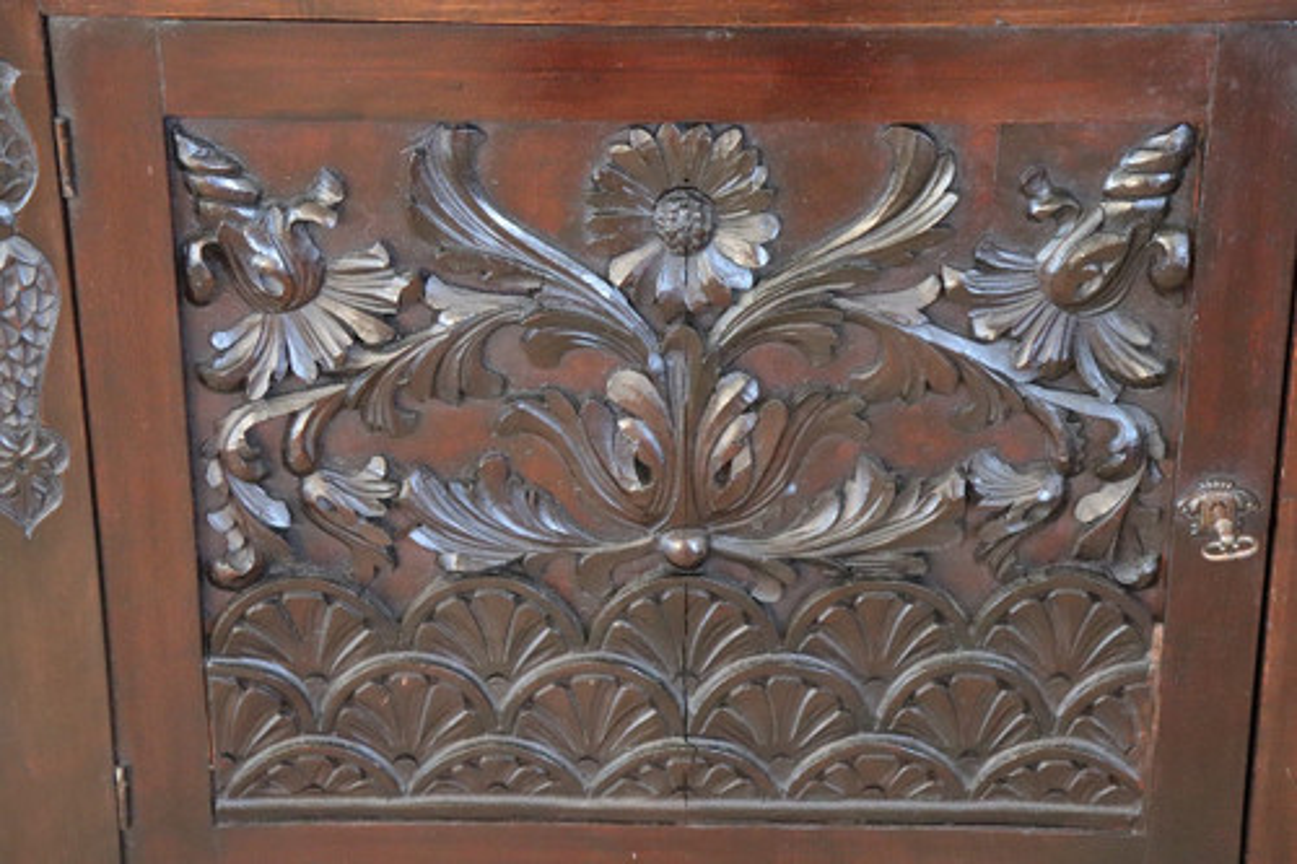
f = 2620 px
the scrolling foliage carving seen at (688, 491) range from camera: 1.26 meters
range point (1220, 29) to the scrolling foliage carving seen at (688, 491): 0.33 meters
depth reading for point (787, 574): 1.27 meters
point (979, 675) observed depth: 1.28 meters
point (613, 42) to point (979, 675) straight line: 0.36 meters
point (1220, 29) depth from viewpoint: 1.17 meters
